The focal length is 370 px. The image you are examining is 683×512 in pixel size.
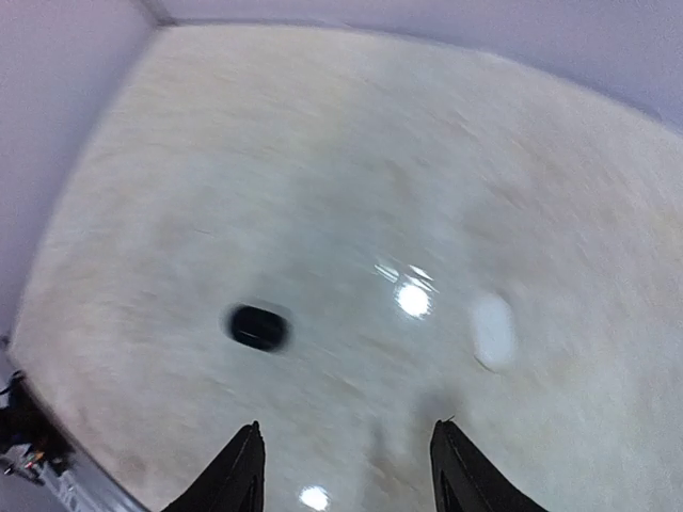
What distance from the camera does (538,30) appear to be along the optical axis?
0.34 metres

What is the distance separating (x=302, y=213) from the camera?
39.6 cm

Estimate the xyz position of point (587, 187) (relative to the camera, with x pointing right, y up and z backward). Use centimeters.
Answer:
(26.8, 7.4, -33.3)

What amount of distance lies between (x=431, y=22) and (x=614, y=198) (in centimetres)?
32.3

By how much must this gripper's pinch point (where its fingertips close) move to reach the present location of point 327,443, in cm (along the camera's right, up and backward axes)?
(-1.7, -13.4, -23.4)

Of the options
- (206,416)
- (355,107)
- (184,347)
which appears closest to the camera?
(206,416)

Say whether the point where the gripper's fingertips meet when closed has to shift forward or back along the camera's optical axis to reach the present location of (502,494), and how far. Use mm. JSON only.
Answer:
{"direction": "back", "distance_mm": 38}

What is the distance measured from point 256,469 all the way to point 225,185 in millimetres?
392

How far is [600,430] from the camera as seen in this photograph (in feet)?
0.88

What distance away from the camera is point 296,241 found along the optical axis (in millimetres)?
389

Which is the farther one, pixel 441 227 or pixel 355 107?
pixel 355 107

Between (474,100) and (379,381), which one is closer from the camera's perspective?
(379,381)

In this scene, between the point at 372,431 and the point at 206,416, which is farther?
the point at 206,416

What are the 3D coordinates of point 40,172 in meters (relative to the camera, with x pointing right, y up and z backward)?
(-0.545, 0.148, -0.485)

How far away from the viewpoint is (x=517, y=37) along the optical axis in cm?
36.8

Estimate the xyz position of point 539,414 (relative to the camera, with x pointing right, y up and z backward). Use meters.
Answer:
(0.187, -0.153, -0.290)

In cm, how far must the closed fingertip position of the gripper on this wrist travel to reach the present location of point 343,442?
26.6

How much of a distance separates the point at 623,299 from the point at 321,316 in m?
0.32

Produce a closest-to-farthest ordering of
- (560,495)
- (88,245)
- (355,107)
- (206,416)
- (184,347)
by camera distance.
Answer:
(560,495) < (206,416) < (184,347) < (355,107) < (88,245)

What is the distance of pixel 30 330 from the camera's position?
0.46 metres

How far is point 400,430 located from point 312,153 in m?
0.32

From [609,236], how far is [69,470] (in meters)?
0.79

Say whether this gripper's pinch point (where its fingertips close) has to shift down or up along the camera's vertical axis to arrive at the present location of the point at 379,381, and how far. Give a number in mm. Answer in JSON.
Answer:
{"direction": "down", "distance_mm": 69}

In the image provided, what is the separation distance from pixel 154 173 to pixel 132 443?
372 mm

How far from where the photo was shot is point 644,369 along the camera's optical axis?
0.892ft

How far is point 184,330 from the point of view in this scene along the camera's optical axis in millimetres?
392

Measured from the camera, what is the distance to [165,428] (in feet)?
1.20
